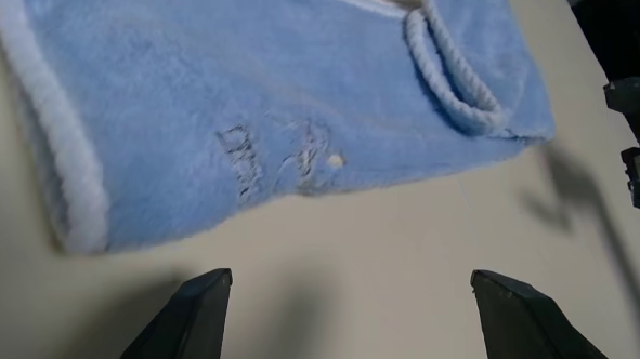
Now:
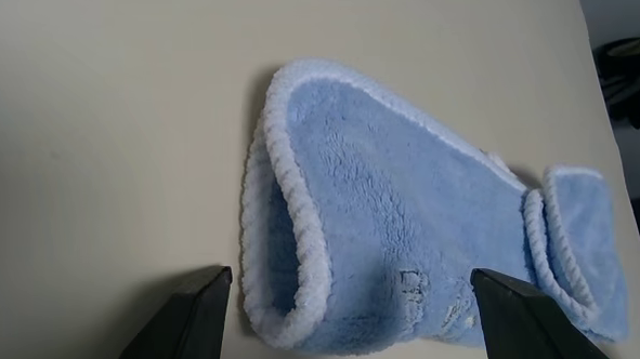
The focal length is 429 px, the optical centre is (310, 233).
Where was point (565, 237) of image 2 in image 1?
[456, 48]
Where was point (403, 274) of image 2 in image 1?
[222, 134]
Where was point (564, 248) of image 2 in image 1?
[457, 60]
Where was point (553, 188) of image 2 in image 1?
[432, 1]
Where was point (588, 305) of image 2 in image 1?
[492, 109]
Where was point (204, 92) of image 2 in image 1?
out of view
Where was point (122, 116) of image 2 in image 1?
out of view
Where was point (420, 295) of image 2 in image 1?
[251, 150]
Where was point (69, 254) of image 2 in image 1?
out of view
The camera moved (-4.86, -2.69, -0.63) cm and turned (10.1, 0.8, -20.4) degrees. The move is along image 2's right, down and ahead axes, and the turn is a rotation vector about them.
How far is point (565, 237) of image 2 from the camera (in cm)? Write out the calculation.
Same point in image 1: (456, 48)
Lens distortion: small
Without the rotation = (456, 48) rotated by (-10.1, -0.8, 20.4) degrees = (482, 188)
Parallax in x = 482 - 565 = -83 px
Pixels from centre = 482 - 310 = 172 px
Depth = (focal length * move right - pixels from centre * move ahead) / parallax = (429 * (-4.86) - 172 * (-0.63)) / (-83) = (-2084.94 - (-108.36)) / (-83) = -1976.58 / (-83) = 23.8 cm
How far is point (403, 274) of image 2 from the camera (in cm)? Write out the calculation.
Same point in image 1: (222, 134)
Lens distortion: small
Without the rotation = (222, 134) rotated by (-10.1, -0.8, 20.4) degrees = (244, 185)
Parallax in x = 244 - 403 = -159 px
Pixels from centre = 244 - 310 = -66 px
Depth = (focal length * move right - pixels from centre * move ahead) / parallax = (429 * (-4.86) - (-66) * (-0.63)) / (-159) = (-2084.94 - 41.58) / (-159) = -2126.52 / (-159) = 13.4 cm
